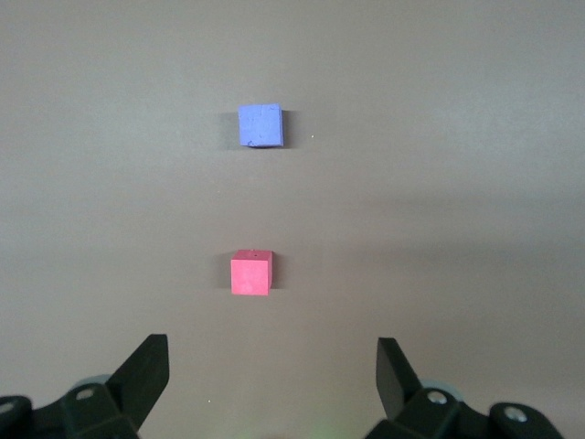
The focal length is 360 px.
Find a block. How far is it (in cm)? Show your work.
Pixel: (250, 264)
Edge pixels: (251, 250), (251, 294)
Size in the image = 294 − 250 = 44 px
True size ≈ 7.6 cm
Depth = focal length × true size ÷ size in the image = 360 × 7.6 ÷ 44 = 62.2 cm
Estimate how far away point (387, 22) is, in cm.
54.7
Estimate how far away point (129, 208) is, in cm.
61.6
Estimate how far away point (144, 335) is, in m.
0.66
